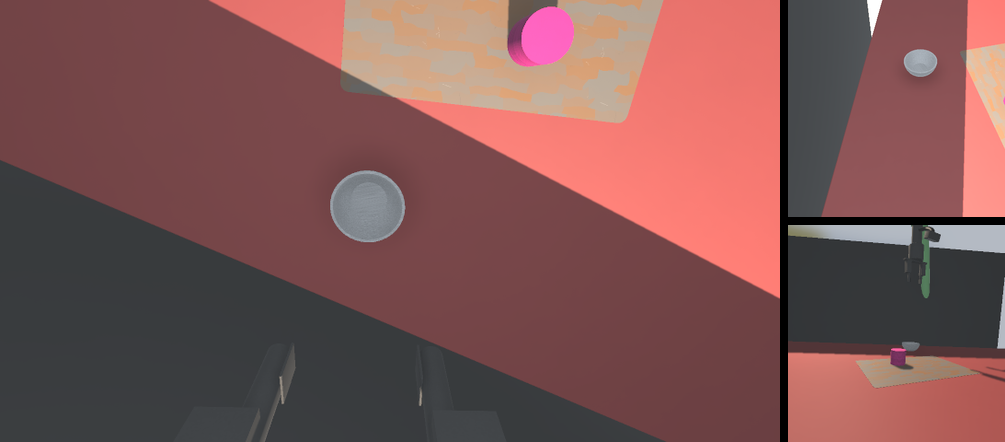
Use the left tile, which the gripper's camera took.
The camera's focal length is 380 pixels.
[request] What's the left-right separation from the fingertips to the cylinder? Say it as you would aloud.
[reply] Right by fifteen centimetres
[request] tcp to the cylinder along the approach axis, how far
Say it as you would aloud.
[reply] Twenty-four centimetres
